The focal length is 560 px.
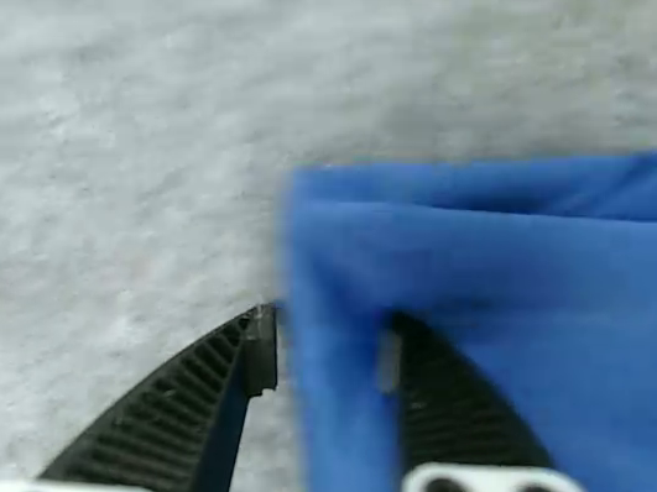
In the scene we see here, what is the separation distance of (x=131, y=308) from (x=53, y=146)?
0.035 meters

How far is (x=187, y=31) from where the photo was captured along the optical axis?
8.6cm

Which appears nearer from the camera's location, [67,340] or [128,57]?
[128,57]

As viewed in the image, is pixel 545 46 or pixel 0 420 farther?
pixel 0 420

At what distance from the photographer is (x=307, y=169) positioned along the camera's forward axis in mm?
99

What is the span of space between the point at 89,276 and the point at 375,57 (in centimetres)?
6.7

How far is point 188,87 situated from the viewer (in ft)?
0.297

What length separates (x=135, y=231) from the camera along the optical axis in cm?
10.3

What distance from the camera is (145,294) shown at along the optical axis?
11.0 cm

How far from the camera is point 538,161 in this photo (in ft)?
0.325

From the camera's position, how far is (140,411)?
3.63 inches

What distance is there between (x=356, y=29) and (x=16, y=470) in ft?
0.417

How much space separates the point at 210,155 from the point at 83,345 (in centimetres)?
5.1

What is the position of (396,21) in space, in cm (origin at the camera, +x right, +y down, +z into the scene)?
(1.1, -3.5, 8.7)

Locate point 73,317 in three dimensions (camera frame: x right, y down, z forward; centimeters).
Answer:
(-5.1, 1.4, 11.2)

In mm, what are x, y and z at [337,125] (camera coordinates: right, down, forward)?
(1, -20, 95)

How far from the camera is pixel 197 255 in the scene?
0.106m

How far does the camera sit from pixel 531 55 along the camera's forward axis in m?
0.091

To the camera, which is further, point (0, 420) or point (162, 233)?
point (0, 420)
